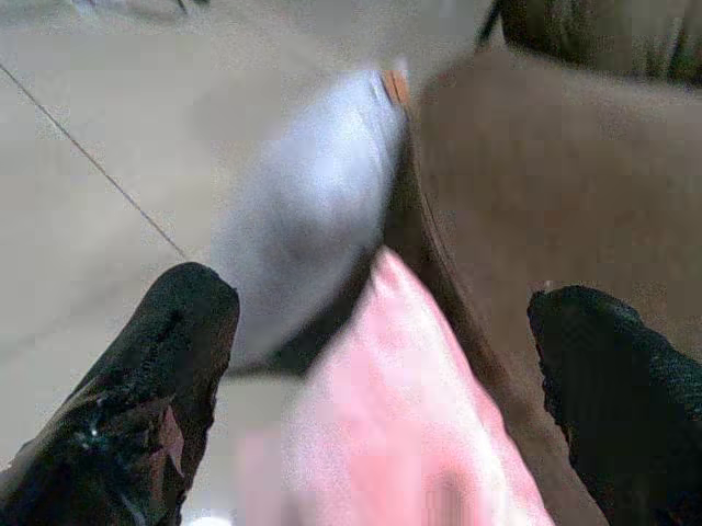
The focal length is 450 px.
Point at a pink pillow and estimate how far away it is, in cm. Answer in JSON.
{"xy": [407, 429], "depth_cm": 24.7}
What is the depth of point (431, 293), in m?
0.312
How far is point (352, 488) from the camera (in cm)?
25.7
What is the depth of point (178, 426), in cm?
6.9
